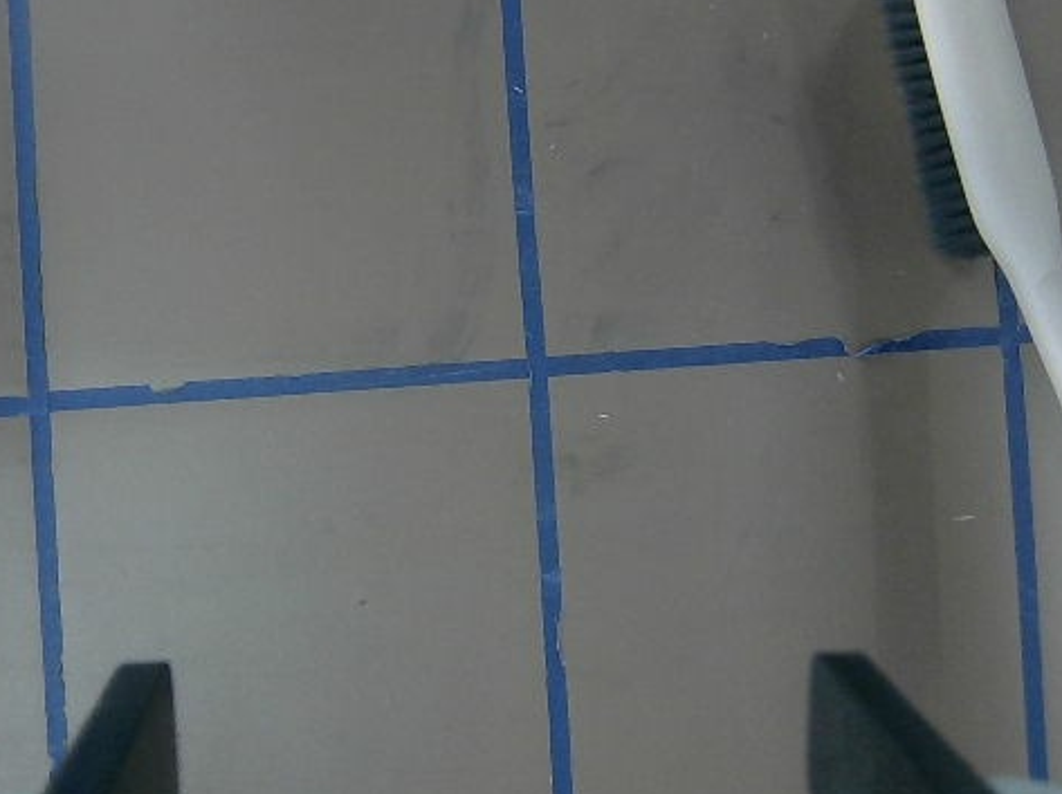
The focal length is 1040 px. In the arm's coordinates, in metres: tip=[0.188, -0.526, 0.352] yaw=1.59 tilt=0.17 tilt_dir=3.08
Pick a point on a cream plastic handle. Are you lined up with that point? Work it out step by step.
Cream plastic handle: at (975, 63)
Spot straight below the gripper: (427, 479)
Gap right in the picture ≈ 0.249 m
Gap up in the picture ≈ 0.186 m
Picture right, in the arm's axes = (cos(yaw), sin(yaw)) = (cos(1.59), sin(1.59)) = (-0.019, 1.000)
Picture up, in the arm's axes = (-sin(yaw), cos(yaw)) = (-1.000, -0.019)
Move = gap right · picture right + gap up · picture up = 0.249 · (-0.019, 1.000) + 0.186 · (-1.000, -0.019) = (-0.191, 0.245) m
Goal = tip + move = (0.188, -0.526) + (-0.191, 0.245) = (-0.003, -0.281) m
Length of the move = √((-0.191)² + 0.245²) = 0.311 m
Lined up (within 0.02 m)? 0.311 ≥ 0.02, so no
